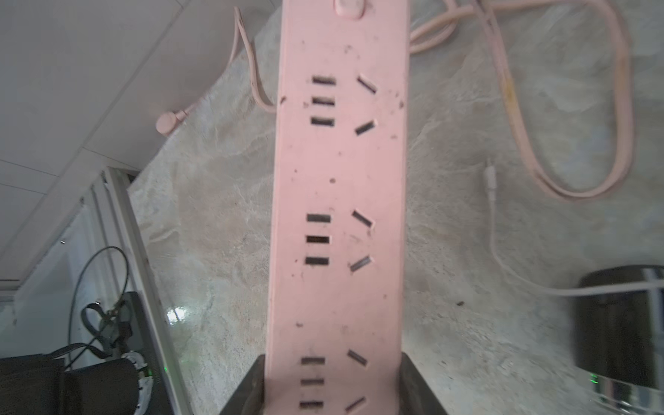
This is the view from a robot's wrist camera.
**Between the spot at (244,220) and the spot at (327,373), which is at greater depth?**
The spot at (244,220).

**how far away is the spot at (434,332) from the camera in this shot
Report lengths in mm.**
181 mm.

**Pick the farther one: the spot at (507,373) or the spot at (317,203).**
The spot at (507,373).

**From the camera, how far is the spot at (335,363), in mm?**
75 mm.

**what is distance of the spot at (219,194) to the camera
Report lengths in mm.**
302 mm.

